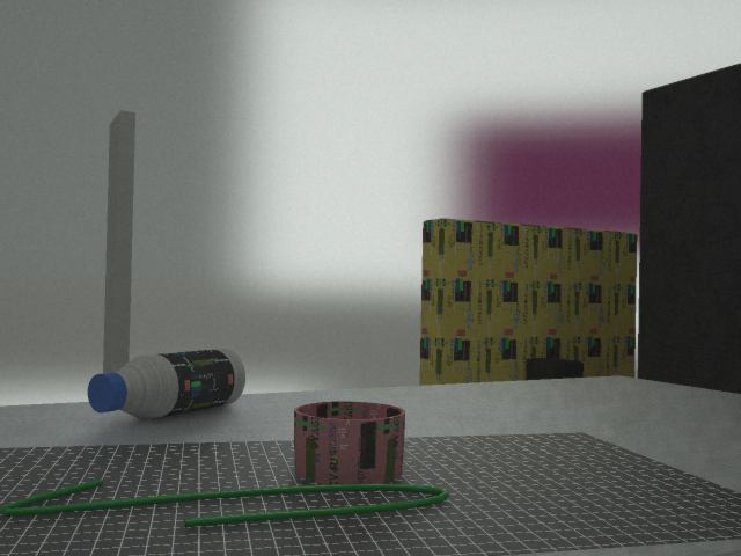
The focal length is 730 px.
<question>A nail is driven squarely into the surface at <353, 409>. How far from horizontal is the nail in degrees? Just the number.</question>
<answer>1</answer>
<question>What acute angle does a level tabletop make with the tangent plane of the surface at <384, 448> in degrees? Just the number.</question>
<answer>88</answer>
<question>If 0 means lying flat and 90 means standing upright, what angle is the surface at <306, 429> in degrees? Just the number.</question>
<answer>89</answer>
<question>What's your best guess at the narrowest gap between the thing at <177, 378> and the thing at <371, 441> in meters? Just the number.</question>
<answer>0.175</answer>
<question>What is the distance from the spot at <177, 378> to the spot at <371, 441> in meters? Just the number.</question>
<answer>0.245</answer>
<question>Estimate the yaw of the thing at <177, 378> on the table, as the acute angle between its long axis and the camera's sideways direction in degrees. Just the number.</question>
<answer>59</answer>
